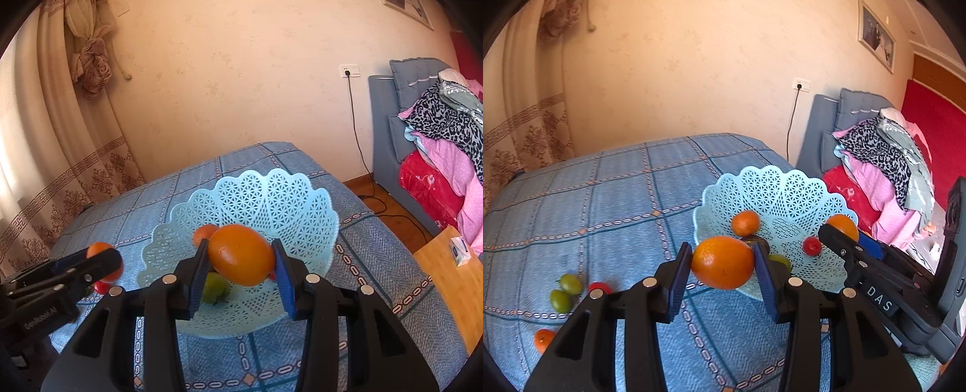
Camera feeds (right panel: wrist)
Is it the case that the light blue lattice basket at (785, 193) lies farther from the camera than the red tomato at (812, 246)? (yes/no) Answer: Yes.
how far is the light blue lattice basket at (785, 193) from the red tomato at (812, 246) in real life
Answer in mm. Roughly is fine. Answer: Estimated: 104 mm.
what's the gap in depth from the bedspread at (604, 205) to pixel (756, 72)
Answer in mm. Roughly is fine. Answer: Estimated 690 mm.
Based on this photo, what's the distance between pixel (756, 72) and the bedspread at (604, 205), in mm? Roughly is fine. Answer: About 1146 mm, straight-line.
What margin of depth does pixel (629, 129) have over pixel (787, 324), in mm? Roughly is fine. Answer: Around 759 mm deeper.
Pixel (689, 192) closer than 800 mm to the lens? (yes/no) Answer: Yes.
